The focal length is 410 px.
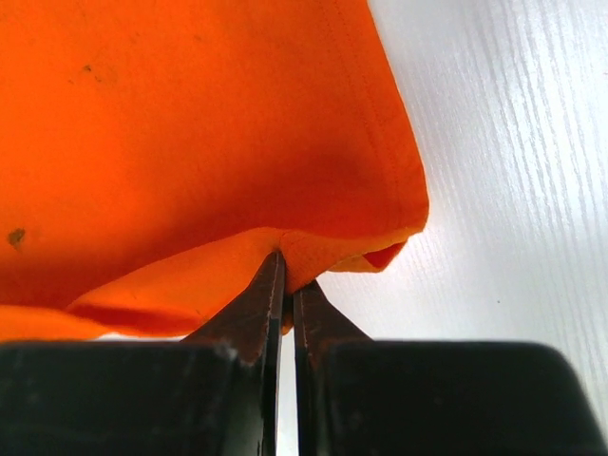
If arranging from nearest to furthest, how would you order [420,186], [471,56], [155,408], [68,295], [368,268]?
[155,408], [471,56], [420,186], [368,268], [68,295]

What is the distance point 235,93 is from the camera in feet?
0.701

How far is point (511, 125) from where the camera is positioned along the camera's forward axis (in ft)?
0.622

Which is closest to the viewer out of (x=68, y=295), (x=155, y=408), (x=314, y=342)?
(x=155, y=408)

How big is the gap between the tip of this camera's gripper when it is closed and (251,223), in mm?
96

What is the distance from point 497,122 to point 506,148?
1.4cm

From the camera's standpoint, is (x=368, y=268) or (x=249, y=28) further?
(x=368, y=268)

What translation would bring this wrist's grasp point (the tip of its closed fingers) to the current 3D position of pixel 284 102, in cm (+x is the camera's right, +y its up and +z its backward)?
(-0.5, 8.1, -5.9)

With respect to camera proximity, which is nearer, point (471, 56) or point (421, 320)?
point (471, 56)

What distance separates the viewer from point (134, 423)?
3.0 centimetres

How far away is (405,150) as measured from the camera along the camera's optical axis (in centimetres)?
20.3

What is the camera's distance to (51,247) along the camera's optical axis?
0.287 meters

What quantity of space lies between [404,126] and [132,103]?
150 millimetres

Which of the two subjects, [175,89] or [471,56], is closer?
[471,56]

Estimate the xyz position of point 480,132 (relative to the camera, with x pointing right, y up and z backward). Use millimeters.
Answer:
(83, 45, -194)

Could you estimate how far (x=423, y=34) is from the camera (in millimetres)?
184

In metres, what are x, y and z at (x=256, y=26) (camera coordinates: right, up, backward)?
(-0.023, 0.098, -0.198)

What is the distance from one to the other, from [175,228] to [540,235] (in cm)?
20.5

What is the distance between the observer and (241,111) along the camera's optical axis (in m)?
0.217

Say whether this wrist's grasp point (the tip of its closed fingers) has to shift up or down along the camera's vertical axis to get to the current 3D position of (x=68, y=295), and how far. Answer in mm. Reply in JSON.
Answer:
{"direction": "down", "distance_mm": 32}

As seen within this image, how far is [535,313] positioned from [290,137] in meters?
0.162

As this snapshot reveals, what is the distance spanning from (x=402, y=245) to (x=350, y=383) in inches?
7.67

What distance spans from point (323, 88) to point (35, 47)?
169 millimetres

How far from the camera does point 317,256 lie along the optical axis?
13.4cm

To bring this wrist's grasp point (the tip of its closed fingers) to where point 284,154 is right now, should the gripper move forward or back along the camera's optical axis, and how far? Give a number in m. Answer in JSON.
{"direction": "forward", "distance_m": 0.070}

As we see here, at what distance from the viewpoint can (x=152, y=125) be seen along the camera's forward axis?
0.232m

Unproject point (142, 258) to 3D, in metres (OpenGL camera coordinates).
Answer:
(-0.107, -0.020, -0.270)
